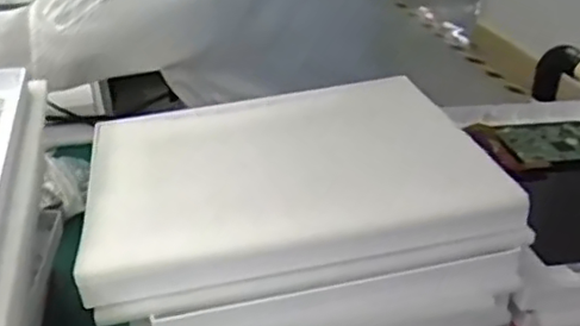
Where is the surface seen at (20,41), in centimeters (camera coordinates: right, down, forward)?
(-30.0, -13.6, 77.4)

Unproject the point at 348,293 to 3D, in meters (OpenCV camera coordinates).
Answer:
(0.039, 0.087, 0.464)

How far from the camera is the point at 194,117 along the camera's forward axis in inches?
26.07

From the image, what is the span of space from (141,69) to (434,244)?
505 millimetres

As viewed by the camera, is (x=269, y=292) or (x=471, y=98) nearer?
(x=269, y=292)

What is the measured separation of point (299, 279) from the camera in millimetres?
460

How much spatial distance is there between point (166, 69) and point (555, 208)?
495 millimetres

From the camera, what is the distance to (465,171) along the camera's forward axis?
0.502 meters

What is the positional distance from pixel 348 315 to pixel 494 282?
0.339 feet

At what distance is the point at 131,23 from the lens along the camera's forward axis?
2.674 feet

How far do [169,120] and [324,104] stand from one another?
5.81 inches

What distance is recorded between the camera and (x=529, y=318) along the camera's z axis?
51.8 cm

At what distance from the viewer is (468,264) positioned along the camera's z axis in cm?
47.6

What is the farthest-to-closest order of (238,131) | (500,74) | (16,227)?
(500,74) > (238,131) > (16,227)

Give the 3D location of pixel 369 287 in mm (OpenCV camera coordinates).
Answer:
(54, 84, 466)

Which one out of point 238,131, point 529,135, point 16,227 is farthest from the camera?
point 529,135

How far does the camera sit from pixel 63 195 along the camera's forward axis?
705 mm

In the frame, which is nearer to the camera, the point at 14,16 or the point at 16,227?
the point at 16,227

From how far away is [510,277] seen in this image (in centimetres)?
47.8

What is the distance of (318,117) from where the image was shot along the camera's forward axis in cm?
64.2

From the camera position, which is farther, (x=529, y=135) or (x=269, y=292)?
(x=529, y=135)

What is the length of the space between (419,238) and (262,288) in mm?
113

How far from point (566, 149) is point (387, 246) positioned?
12.51 inches
